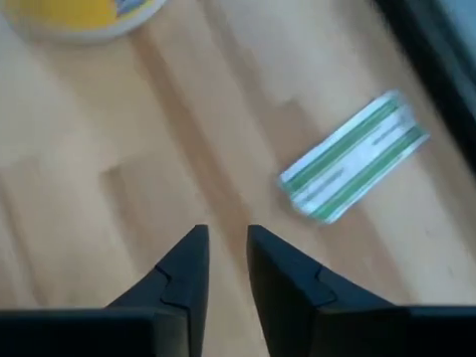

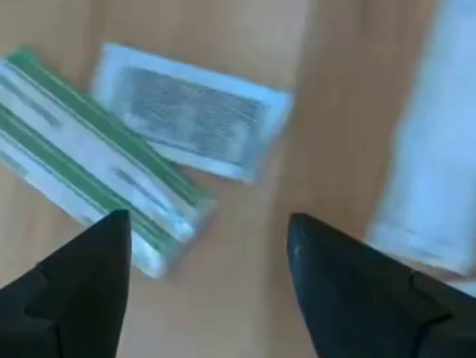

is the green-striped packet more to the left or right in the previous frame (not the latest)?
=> right
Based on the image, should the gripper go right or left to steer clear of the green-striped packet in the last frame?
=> right
